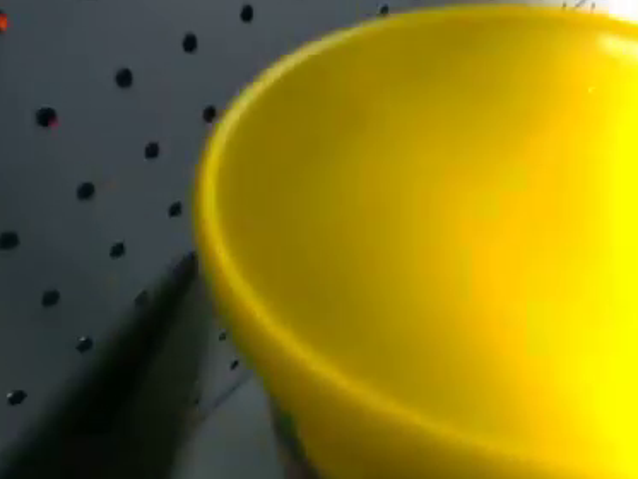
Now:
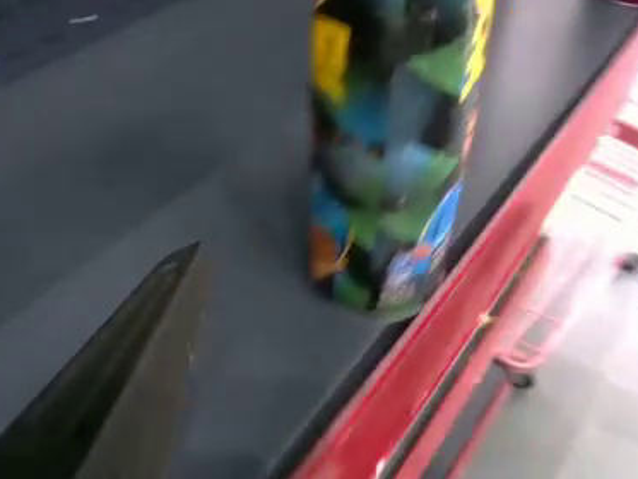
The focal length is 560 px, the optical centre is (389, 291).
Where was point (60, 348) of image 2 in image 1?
out of view
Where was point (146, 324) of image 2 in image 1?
on the gripper
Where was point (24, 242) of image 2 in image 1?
out of view
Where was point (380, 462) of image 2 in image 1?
out of view
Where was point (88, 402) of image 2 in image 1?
on the gripper
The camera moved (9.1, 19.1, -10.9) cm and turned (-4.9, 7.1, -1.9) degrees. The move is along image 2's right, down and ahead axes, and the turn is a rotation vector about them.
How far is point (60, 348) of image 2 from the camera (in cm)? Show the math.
Match in image 1: out of view, so can't triangulate
Depth by eye ≈ 24.6 cm
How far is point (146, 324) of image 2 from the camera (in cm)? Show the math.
Match in image 1: it moves with the camera, so can't triangulate
Depth by eye ≈ 9.6 cm
